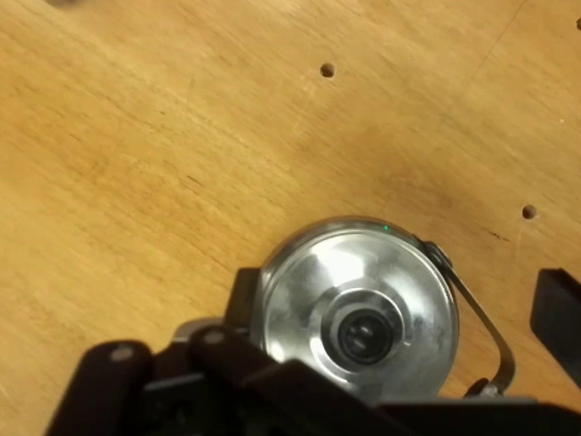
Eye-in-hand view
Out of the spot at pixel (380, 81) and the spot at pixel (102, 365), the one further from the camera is the spot at pixel (380, 81).
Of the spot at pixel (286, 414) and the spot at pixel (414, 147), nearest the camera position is the spot at pixel (286, 414).
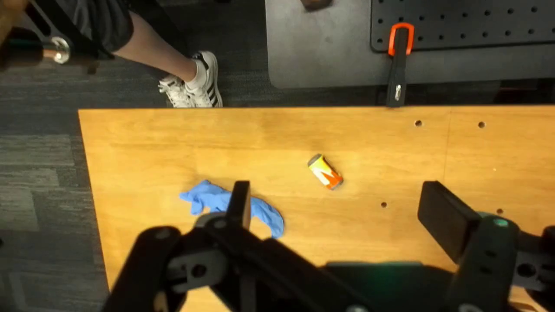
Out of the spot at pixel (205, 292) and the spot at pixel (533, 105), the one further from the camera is the spot at pixel (205, 292).
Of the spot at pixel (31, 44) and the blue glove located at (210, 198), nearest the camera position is the spot at pixel (31, 44).
